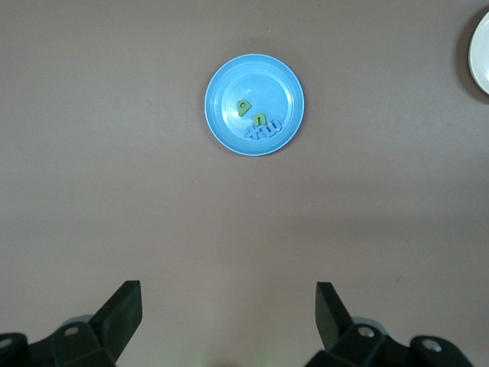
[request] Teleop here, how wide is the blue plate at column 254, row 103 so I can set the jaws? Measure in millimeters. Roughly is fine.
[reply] ~198 millimeters
